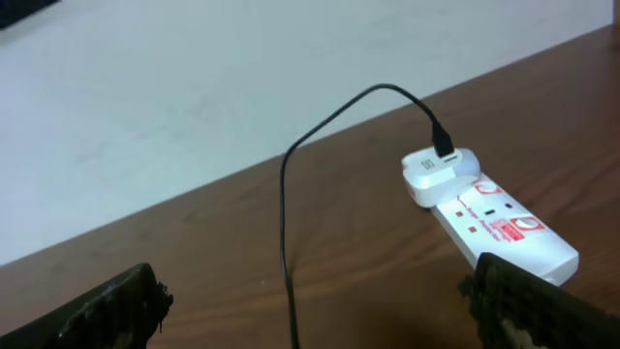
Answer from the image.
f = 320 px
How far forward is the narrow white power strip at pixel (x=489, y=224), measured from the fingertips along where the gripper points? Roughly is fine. Something like 6 inches.
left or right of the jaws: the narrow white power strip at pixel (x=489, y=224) From what I can see, right.
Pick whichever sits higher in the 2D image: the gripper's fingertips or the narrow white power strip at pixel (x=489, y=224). In the 2D image, the narrow white power strip at pixel (x=489, y=224) appears higher than the gripper's fingertips.
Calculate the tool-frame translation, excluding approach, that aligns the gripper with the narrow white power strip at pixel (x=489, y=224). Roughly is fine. Go 6 inches right and 3 inches down.
